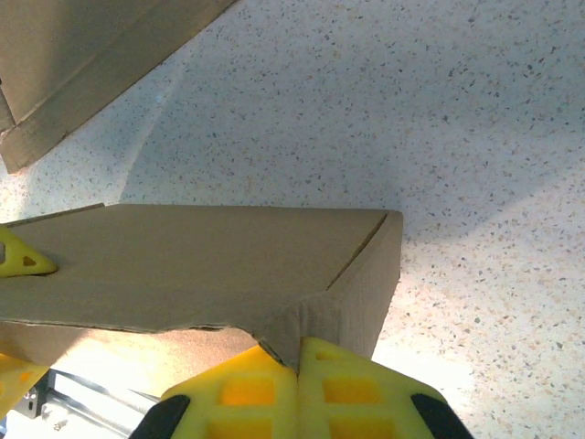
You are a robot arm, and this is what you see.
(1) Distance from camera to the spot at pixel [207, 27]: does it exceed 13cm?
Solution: yes
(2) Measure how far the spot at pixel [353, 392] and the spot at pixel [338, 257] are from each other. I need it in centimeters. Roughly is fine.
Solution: 8
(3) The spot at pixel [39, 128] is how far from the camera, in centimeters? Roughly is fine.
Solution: 39
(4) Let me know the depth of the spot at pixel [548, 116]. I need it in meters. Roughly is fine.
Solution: 0.23
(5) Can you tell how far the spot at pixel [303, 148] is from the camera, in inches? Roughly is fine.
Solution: 11
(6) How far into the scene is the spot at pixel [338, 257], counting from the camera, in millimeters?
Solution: 145
